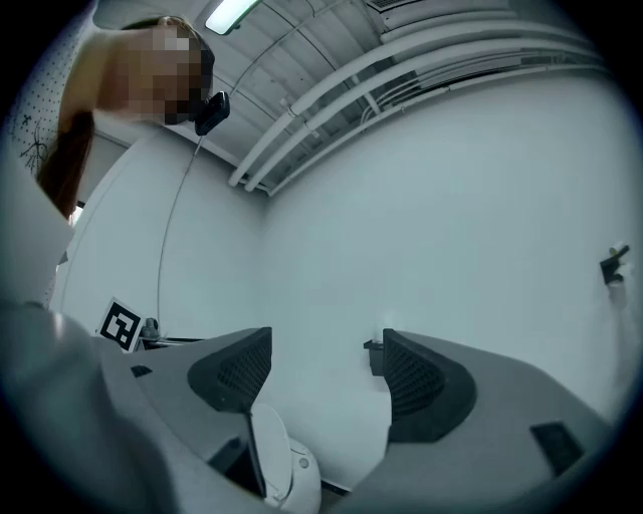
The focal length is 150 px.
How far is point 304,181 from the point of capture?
1.312 metres

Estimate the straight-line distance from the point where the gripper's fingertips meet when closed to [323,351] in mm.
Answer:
761

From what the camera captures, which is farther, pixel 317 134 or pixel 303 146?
pixel 303 146

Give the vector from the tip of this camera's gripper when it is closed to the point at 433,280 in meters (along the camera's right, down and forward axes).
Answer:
(0.447, 0.044, 0.408)

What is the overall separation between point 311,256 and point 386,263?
1.556 feet

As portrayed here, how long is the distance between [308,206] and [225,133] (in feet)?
3.907

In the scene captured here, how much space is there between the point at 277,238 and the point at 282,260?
0.252 metres

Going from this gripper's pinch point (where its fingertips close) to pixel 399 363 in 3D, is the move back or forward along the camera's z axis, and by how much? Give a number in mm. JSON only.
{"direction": "back", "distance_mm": 41}

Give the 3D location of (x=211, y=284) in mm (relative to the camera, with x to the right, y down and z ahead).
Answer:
(-821, 214, 974)

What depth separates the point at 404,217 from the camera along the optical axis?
0.662 meters

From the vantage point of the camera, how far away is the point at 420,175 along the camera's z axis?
65.6 centimetres

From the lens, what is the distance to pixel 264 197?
5.619 ft

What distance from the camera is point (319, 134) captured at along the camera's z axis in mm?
1308

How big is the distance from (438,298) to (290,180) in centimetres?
159.8

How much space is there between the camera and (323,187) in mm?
1119

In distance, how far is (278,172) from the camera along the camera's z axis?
1657 millimetres

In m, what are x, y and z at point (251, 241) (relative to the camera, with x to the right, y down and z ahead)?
(-0.677, -0.140, 1.383)

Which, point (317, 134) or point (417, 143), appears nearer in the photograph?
point (417, 143)

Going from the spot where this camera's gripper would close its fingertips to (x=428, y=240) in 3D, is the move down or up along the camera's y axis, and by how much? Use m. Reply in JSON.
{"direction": "up", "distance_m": 0.119}

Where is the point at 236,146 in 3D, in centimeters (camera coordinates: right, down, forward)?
(-89.2, -115.3, 125.8)

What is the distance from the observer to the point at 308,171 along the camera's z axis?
1327 millimetres

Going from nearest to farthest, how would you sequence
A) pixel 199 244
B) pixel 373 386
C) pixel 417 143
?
pixel 373 386, pixel 417 143, pixel 199 244

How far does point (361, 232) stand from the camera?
2.603ft

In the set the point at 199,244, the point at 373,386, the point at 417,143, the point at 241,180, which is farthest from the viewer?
the point at 241,180

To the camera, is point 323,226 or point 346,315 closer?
point 346,315

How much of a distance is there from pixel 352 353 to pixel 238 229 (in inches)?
53.06

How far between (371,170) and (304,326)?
3.452 feet
